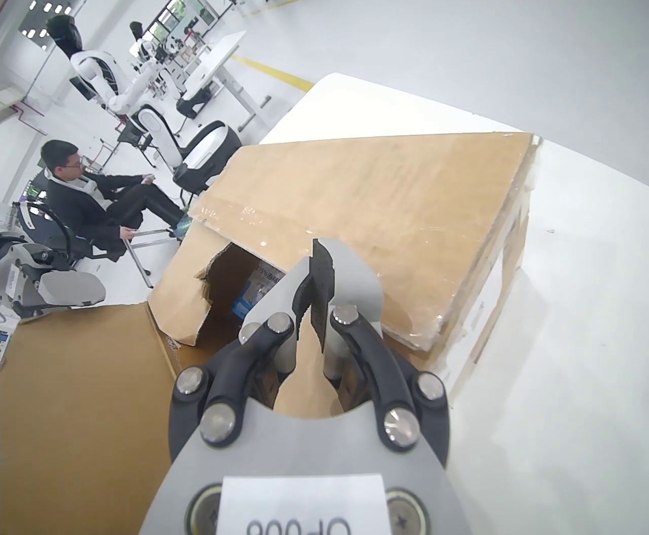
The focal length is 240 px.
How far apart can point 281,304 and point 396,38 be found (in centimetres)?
217.4

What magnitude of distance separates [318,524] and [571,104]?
52.83 inches

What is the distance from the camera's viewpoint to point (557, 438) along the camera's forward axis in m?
0.161

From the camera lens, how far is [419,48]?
138.3cm

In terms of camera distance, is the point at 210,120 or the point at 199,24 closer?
the point at 210,120

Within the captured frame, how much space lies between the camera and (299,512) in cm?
4.2

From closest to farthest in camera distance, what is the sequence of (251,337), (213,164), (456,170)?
(251,337), (456,170), (213,164)

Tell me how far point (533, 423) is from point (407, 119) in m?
0.410

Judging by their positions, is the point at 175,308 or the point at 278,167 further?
the point at 175,308

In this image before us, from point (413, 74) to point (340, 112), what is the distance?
1.204 m

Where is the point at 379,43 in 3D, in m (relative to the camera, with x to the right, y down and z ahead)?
(0.439, -1.537, 1.648)

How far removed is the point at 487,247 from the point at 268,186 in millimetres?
167

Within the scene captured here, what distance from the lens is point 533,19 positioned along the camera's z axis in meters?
1.007

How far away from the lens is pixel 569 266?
198 millimetres

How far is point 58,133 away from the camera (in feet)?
13.108

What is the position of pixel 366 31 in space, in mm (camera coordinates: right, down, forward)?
(383, -1802, 1819)

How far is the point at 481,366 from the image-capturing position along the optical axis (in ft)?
0.683

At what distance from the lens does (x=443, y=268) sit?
0.374 feet

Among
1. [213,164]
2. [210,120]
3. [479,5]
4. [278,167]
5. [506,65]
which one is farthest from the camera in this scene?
[210,120]

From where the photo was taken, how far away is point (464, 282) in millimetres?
108

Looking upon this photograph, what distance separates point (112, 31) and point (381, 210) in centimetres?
691.0

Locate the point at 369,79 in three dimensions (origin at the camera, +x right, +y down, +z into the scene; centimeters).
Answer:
(33.3, -116.6, 153.2)
